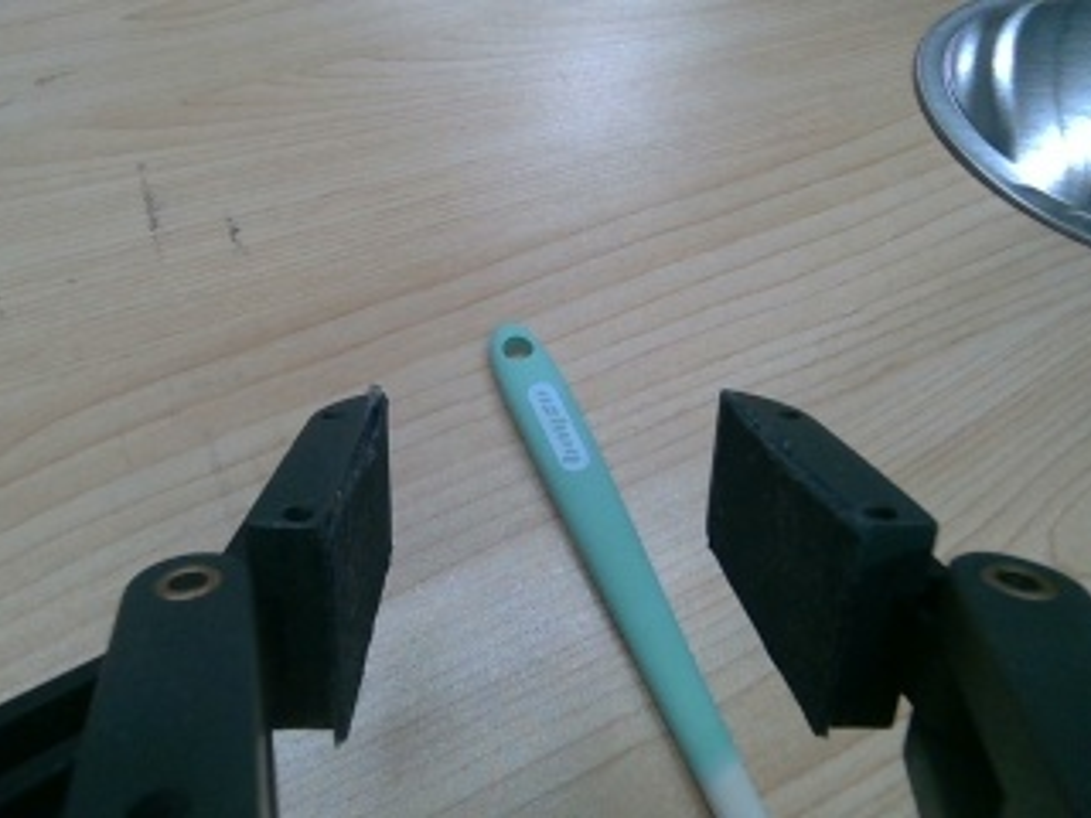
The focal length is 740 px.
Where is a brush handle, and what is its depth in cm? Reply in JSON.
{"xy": [594, 512], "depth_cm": 15.8}
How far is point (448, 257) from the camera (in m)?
0.204
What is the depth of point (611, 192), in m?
0.219
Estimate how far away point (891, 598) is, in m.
0.072
